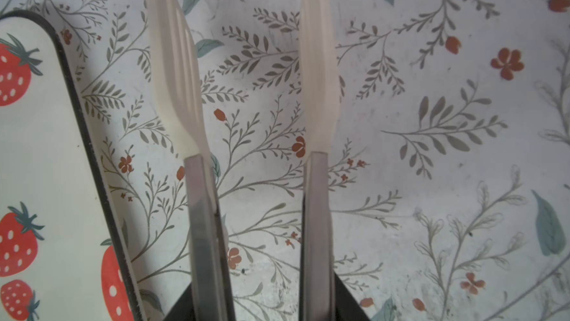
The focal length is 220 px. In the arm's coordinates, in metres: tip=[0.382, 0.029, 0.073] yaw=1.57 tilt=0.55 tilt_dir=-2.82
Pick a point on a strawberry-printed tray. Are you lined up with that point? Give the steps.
Strawberry-printed tray: pixel (49, 292)
Spot straight below the gripper: (280, 237)
Error right in the image ≈ -0.192 m
Error up in the image ≈ -0.051 m
Image right, in the arm's axes = (cos(yaw), sin(yaw)) = (cos(1.57), sin(1.57)) = (0.001, 1.000)
Image up, in the arm's axes = (-sin(yaw), cos(yaw)) = (-1.000, 0.001)
Move = error right · image right + error up · image up = -0.192 · (0.001, 1.000) + (-0.051) · (-1.000, 0.001) = (0.051, -0.192) m
New position = tip + move = (0.382, 0.029) + (0.051, -0.192) = (0.433, -0.163) m
Distance to move = √(0.051² + (-0.192)²) = 0.199 m
Lined up (within 0.02 m)? 0.199 ≥ 0.02, so no
